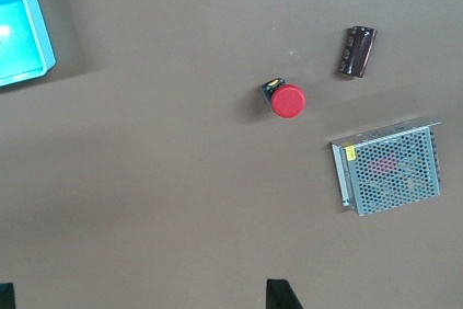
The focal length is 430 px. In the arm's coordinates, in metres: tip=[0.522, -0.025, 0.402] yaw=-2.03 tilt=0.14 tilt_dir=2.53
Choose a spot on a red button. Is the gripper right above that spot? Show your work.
Red button: pixel (289, 98)
Where the gripper would land: (168, 109)
Error right in the image ≈ 0.142 m
Error up in the image ≈ 0.024 m
Image right, in the arm's axes = (cos(yaw), sin(yaw)) = (cos(-2.03), sin(-2.03)) = (-0.443, -0.896)
Image up, in the arm's axes = (-sin(yaw), cos(yaw)) = (0.896, -0.443)
Move = error right × image right + error up × image up = 0.142 × (-0.443, -0.896) + 0.024 × (0.896, -0.443) = (-0.041, -0.138) m
New position = tip + move = (0.522, -0.025) + (-0.041, -0.138) = (0.481, -0.163) m
Distance to move = √((-0.041)² + (-0.138)²) = 0.144 m
Lined up (within 0.02 m)? 0.144 ≥ 0.02, so no
